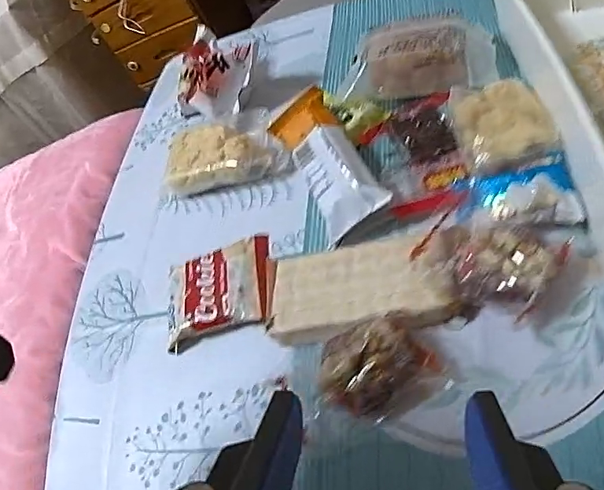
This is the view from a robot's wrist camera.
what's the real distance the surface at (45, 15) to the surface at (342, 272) Around 1469mm, point to point.
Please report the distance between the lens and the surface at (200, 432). About 288mm from the camera.
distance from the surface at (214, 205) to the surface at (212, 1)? They're about 1212mm apart.
